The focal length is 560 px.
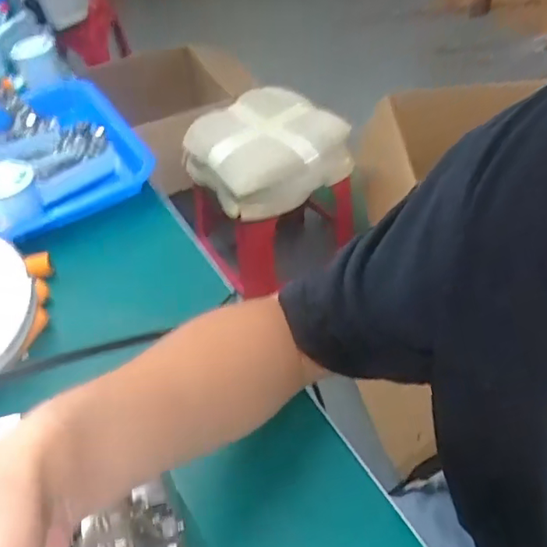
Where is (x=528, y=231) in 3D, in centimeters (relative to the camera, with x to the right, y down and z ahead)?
(12.9, -2.1, 28.8)

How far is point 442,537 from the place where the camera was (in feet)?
1.669

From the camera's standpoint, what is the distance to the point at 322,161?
3.939ft

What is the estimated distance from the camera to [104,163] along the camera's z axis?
62.7cm

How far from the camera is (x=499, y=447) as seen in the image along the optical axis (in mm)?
356

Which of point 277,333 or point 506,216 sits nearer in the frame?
point 506,216

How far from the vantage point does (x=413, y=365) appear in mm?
365

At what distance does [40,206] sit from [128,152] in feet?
0.381

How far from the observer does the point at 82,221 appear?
0.603 meters

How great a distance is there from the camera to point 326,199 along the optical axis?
145.7 centimetres

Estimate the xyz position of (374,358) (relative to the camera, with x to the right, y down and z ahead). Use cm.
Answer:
(6.6, 5.6, 36.6)

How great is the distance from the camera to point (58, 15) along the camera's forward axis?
1.752 m

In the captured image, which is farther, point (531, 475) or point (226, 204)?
point (226, 204)

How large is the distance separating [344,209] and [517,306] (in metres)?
1.013

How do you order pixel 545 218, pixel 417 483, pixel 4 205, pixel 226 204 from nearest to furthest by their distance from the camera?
pixel 545 218, pixel 4 205, pixel 417 483, pixel 226 204

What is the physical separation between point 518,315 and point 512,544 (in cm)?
18.8

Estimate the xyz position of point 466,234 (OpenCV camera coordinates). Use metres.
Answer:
(0.100, -0.020, 0.295)

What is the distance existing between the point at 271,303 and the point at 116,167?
1.072ft

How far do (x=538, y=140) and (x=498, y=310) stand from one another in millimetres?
87

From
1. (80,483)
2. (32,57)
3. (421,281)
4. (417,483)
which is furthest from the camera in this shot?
(32,57)

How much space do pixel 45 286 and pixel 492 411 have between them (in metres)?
0.399

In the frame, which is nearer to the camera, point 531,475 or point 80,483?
point 80,483

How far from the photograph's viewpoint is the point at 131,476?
0.881 feet
